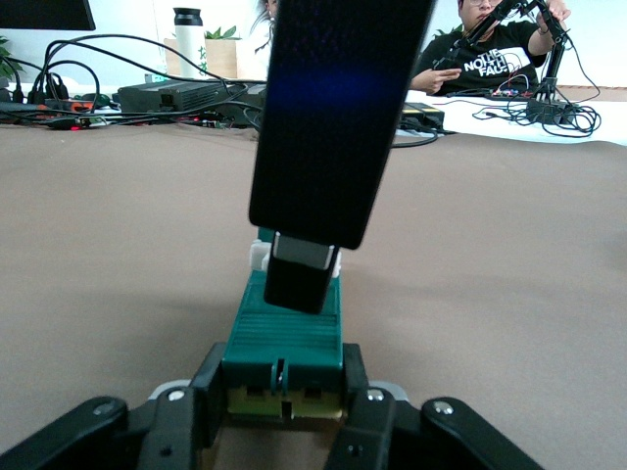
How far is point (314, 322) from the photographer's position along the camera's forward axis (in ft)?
0.495

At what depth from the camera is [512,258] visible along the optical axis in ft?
0.858

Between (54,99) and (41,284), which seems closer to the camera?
(41,284)

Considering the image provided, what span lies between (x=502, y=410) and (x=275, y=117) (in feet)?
0.462

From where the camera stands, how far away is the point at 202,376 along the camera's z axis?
0.131 meters

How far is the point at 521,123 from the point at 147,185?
2.302 ft

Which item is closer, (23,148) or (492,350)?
(492,350)

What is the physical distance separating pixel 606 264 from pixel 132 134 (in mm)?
608

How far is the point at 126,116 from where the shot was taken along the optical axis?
0.643 m

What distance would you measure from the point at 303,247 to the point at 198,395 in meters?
0.059

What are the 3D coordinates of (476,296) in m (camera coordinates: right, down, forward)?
(0.093, 0.033, 0.220)

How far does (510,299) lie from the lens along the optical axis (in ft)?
0.718

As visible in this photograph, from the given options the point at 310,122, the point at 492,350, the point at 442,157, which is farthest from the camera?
the point at 442,157

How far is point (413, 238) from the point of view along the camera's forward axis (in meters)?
0.285

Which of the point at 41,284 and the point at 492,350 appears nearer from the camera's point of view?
the point at 492,350

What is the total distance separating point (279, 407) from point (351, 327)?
0.219ft

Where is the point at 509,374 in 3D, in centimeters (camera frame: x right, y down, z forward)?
(8.6, 6.0, 16.8)

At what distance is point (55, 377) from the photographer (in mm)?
162

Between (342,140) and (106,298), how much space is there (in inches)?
6.98

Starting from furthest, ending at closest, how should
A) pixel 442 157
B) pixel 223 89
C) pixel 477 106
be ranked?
pixel 477 106, pixel 223 89, pixel 442 157

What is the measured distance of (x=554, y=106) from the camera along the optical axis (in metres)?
0.762

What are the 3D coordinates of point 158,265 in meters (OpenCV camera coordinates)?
(-0.102, 0.017, 0.244)

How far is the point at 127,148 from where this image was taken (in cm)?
50.8
